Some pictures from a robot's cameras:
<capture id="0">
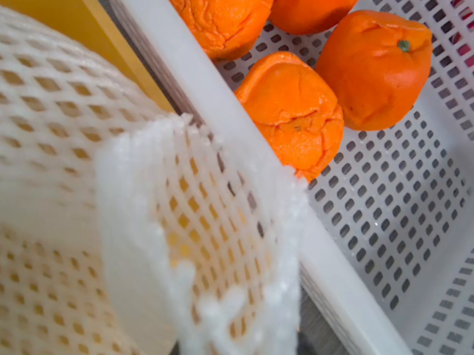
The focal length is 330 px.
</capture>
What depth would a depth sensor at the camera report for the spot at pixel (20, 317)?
148 mm
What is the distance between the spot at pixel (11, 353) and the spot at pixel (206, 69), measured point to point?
138 mm
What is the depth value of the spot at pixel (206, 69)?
103 mm
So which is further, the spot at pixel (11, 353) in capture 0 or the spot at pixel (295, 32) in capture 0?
the spot at pixel (295, 32) in capture 0
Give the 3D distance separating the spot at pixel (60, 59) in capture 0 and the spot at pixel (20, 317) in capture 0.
109 mm
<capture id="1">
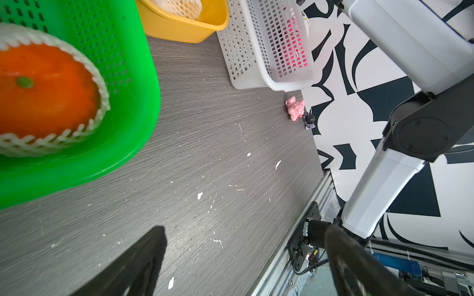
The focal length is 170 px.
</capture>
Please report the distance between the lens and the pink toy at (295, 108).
497 mm
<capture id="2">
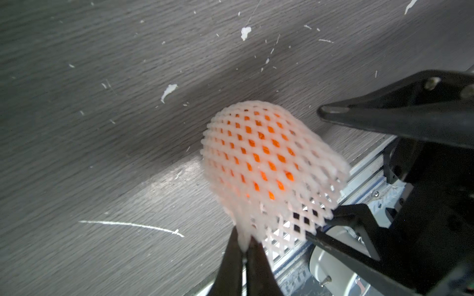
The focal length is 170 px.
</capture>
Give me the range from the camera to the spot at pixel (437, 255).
98 mm
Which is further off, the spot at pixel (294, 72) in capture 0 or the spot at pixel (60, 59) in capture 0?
the spot at pixel (294, 72) in capture 0
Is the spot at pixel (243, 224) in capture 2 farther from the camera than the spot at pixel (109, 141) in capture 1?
no
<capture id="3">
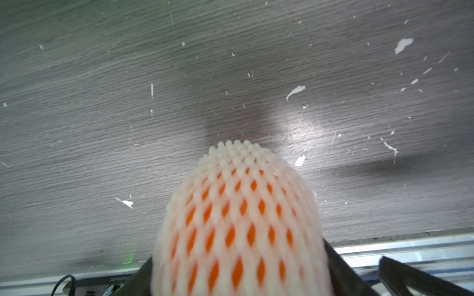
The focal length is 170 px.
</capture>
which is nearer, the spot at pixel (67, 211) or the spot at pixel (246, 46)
the spot at pixel (246, 46)
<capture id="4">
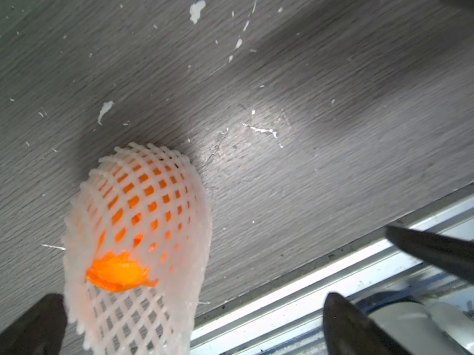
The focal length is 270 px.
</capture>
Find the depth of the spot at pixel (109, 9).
125 mm
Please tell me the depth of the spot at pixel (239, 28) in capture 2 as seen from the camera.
130 mm
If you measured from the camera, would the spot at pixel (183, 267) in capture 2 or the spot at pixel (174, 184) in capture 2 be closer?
the spot at pixel (174, 184) in capture 2
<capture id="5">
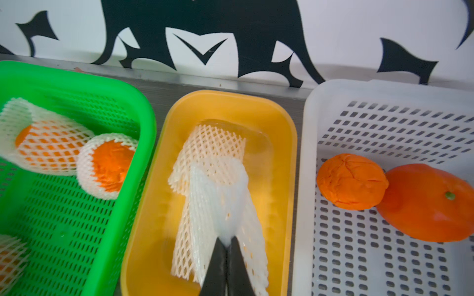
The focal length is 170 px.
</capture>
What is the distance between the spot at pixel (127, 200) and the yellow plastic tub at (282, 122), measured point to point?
189 mm
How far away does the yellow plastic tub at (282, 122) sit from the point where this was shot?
212 mm
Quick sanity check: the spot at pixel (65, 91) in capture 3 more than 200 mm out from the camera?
no
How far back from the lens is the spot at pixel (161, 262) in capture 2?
153 mm
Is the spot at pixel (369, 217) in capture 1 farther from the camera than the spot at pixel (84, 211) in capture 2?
yes
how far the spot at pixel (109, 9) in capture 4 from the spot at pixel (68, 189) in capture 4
108 mm
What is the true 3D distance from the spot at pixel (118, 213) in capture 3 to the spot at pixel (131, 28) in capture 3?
180 mm
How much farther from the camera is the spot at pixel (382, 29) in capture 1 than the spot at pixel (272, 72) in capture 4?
73 mm
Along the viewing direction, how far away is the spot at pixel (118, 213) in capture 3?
189 mm
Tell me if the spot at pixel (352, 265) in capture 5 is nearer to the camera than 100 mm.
no
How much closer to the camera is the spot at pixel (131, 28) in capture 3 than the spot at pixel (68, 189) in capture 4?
49 mm
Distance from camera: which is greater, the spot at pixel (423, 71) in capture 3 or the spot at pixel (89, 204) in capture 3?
the spot at pixel (89, 204) in capture 3
